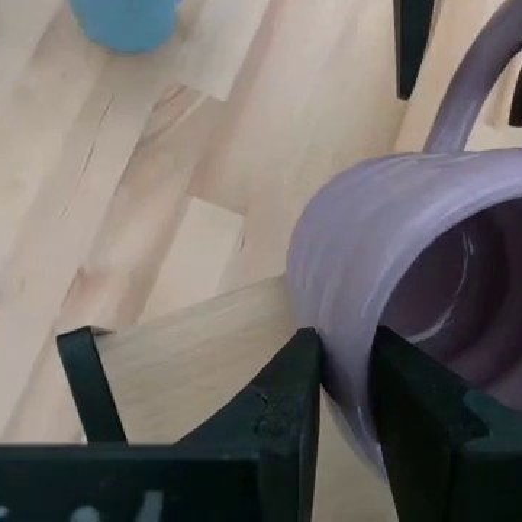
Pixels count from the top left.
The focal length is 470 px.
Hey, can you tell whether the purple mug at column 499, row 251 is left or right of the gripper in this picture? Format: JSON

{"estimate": "right"}

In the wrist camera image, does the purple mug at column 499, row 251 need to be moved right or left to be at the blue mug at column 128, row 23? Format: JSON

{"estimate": "left"}

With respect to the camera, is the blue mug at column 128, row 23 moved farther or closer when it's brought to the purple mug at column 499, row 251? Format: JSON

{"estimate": "closer"}

